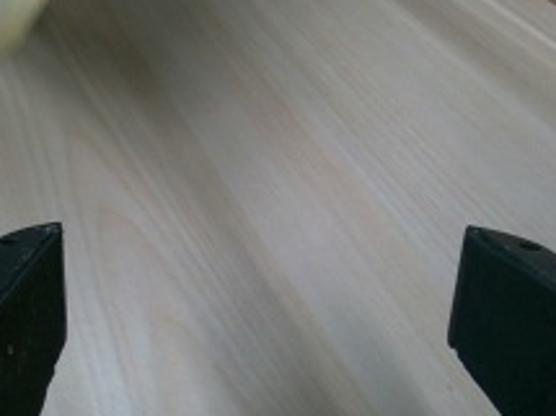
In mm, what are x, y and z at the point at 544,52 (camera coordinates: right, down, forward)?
(77, -45, 175)

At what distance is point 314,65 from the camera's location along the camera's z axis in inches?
7.47

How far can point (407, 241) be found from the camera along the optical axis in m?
0.154

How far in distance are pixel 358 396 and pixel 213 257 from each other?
55mm

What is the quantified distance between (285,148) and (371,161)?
0.026m

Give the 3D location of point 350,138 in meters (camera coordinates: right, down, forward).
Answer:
(0.021, -0.021, 0.173)

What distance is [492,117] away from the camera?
16.8 cm

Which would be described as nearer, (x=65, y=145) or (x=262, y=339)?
(x=262, y=339)

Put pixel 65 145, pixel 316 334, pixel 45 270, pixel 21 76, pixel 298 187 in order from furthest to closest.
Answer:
pixel 21 76 → pixel 65 145 → pixel 298 187 → pixel 316 334 → pixel 45 270

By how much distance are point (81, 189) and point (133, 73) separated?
0.051m

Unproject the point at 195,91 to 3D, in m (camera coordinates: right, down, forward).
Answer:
(-0.029, -0.041, 0.195)

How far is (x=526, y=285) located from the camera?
0.272ft

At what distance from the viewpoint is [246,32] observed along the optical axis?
0.203 m

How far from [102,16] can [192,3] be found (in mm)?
40

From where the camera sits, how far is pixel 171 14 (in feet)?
0.711

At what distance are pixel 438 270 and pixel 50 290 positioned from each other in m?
0.101

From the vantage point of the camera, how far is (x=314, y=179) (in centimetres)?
16.9

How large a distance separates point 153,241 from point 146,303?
0.065 ft

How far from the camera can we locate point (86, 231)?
0.175 metres

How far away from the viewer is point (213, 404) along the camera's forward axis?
142mm

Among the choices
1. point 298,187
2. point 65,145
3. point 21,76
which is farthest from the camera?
point 21,76

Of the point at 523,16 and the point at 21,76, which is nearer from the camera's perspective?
the point at 523,16

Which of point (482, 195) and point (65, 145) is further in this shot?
point (65, 145)
